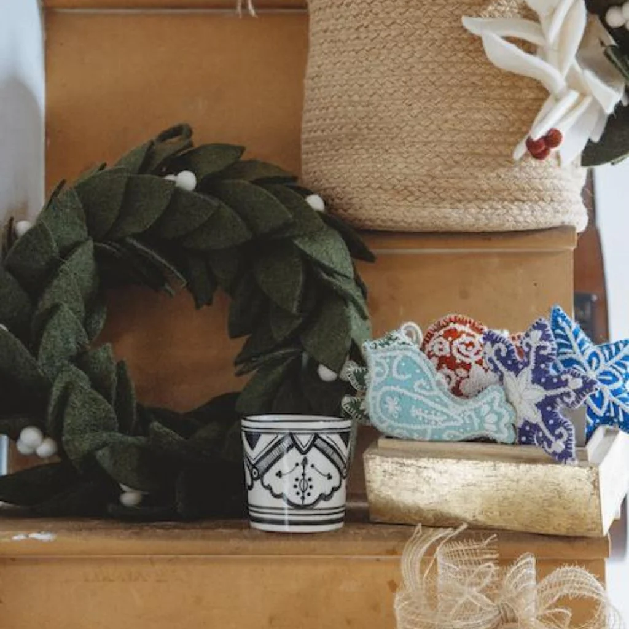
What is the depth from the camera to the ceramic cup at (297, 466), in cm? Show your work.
Opposite edges: (295, 415), (295, 533)
Real size parallel to the image plane ≈ 8.2 cm
Apparent size = 533 − 415 = 118 px
Focal length ≈ 2140 px
Depth = focal length × real size / apparent size = 2140 × 8.2 / 118 = 148.7 cm
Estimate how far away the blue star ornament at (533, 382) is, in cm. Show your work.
Opposite edges: (525, 331), (574, 460)
Real size parallel to the image plane ≈ 9.5 cm
Apparent size = √((574 − 525)² + (460 − 331)²) = 138 px
Depth = focal length × real size / apparent size = 2140 × 9.5 / 138 = 147.3 cm
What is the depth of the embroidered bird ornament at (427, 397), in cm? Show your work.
Opposite edges: (364, 407), (512, 407)
Real size parallel to the image plane ≈ 10.5 cm
Apparent size = 512 − 364 = 148 px
Depth = focal length × real size / apparent size = 2140 × 10.5 / 148 = 151.8 cm
